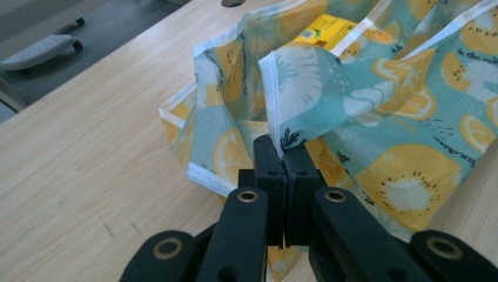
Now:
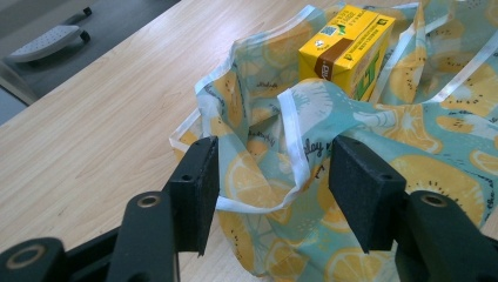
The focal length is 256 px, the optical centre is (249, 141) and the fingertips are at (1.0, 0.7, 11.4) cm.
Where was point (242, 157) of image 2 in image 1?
[235, 133]
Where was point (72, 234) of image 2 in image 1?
[73, 220]
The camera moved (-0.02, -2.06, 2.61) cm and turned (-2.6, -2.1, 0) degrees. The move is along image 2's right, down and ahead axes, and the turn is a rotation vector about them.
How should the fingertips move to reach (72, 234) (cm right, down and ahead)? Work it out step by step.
Same point in image 1: (73, 220)
Lens distortion: small
Without the rotation = (73, 220) rotated by (2.6, 2.1, 0) degrees = (89, 206)
Shift in y = 206 - 234 = -28 px
Pixels from centre = 206 - 141 = 65 px
Depth = (focal length * move down - pixels from centre * move ahead) / shift = (256 * (-2.06) - 65 * 2.61) / (-28) = (-527.36 - 169.65) / (-28) = -697.01 / (-28) = 24.9 cm
Right of the camera ~ -17.4 cm
Down from the camera ~ 9.2 cm
From the fingertips = (right, down, depth) - fingertips = (-17.4, 9.2, 24.9) - (1.0, 0.7, 11.4) = (-18.4, 8.5, 13.5) cm
Between the fingers? no
